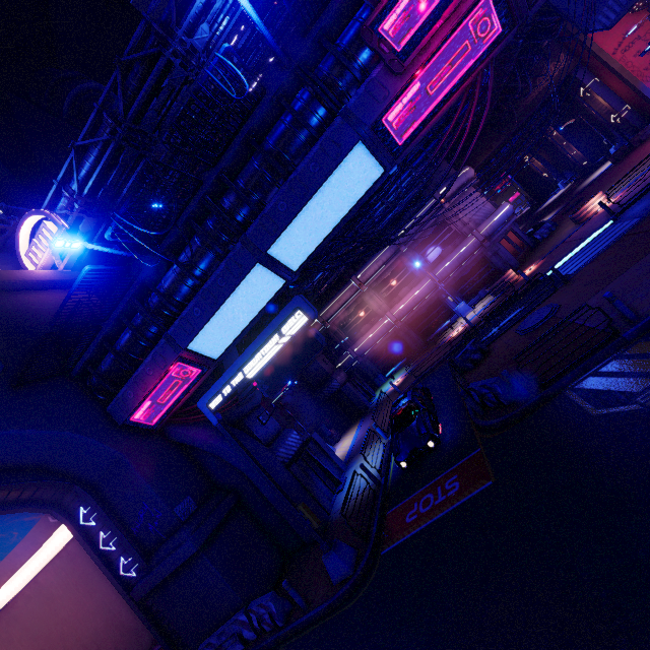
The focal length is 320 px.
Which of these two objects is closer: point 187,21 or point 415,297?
point 187,21

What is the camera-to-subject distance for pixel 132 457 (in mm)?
13570

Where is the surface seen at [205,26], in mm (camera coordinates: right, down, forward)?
(-5944, -14847, 16188)

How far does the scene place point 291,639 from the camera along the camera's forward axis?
1001cm

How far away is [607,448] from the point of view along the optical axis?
689 cm

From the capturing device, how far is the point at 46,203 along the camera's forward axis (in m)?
19.1

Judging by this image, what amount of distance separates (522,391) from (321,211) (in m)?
8.72

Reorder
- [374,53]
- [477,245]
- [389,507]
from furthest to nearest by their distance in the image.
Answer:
[477,245], [389,507], [374,53]

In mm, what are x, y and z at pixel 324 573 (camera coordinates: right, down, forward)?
(-18, 8614, 11273)

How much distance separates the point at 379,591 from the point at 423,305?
23422mm

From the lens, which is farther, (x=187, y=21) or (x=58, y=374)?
(x=187, y=21)

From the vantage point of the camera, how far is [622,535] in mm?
5359

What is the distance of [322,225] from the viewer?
11.2 m

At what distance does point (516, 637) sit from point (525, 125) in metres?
44.6

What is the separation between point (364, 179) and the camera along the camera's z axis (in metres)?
10.6

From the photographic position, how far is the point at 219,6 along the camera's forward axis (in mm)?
15992

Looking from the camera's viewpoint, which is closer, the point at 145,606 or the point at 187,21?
the point at 145,606

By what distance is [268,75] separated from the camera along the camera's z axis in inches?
392

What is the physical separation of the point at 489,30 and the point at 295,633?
735 inches

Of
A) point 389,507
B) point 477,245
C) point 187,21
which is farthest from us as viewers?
point 477,245

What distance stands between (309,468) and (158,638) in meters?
9.18

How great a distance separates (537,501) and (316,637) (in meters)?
7.28

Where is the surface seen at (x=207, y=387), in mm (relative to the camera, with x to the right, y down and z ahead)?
(-6018, 3204, 16672)
